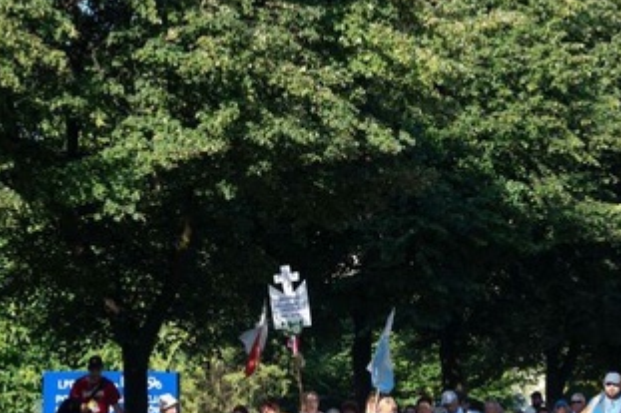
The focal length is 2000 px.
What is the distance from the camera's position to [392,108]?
26.8 meters

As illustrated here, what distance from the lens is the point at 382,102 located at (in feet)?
86.7

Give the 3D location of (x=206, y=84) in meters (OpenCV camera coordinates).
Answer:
(-1.21, -1.42, 23.64)

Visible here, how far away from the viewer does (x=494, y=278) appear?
137 feet

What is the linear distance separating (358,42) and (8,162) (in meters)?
5.23

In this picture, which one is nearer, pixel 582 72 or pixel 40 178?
pixel 40 178

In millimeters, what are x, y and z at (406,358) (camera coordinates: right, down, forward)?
(2969, 4700, 61864)

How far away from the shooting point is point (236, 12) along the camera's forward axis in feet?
77.7

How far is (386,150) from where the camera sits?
25.9 meters

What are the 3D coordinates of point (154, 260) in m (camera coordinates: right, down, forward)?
(-2.18, 0.76, 28.14)

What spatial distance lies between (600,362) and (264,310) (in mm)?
21254

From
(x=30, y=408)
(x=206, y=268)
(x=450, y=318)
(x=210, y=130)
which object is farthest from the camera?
(x=30, y=408)

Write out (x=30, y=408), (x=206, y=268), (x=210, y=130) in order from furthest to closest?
(x=30, y=408) > (x=206, y=268) > (x=210, y=130)

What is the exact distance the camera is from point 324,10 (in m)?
25.1

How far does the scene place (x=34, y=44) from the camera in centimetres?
2149

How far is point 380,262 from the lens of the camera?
35.2m

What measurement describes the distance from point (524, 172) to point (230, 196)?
1469 cm

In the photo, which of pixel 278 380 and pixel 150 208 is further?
pixel 278 380

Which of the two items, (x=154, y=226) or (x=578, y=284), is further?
(x=578, y=284)

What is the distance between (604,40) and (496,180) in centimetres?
846

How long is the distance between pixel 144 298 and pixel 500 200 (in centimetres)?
946

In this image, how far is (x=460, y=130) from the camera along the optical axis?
36.0m

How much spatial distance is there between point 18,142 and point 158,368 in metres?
28.7
